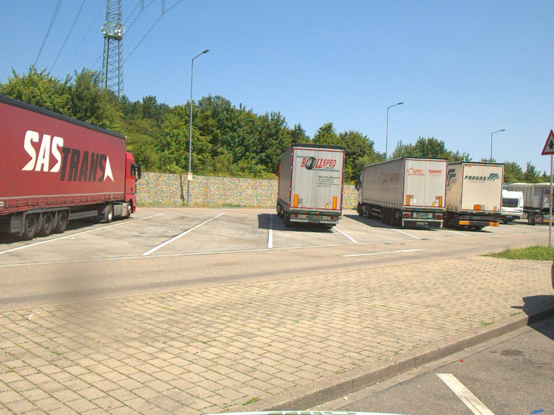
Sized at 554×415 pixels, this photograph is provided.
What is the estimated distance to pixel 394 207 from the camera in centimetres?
3406

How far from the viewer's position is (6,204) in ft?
51.6

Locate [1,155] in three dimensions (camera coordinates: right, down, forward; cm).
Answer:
(-753, -136, 1534)

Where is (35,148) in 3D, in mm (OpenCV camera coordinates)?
(-7539, -1773, 17540)

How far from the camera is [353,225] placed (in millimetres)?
33030

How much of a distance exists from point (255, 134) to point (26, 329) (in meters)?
53.9

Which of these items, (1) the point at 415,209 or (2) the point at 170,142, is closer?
(1) the point at 415,209

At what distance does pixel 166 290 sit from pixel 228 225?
19.4 metres

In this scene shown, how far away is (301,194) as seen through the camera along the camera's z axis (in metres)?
26.6

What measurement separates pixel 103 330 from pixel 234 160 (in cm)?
5141

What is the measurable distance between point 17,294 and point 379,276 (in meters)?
6.31

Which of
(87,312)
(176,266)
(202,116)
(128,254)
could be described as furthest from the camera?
(202,116)

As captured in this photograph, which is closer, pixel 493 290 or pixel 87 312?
pixel 87 312

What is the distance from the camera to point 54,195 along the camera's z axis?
1920cm

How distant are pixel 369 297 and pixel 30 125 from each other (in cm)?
1303

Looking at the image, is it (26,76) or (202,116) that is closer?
(26,76)

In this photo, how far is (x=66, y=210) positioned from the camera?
823 inches

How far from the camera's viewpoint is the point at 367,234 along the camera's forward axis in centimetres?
2688

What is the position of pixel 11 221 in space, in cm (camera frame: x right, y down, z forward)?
(-773, 40, 1639)

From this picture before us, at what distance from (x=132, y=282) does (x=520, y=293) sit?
21.9ft

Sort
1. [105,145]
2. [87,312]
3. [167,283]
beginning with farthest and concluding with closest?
[105,145], [167,283], [87,312]

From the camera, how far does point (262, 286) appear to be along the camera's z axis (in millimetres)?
9013

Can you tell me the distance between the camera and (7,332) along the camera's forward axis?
574 cm
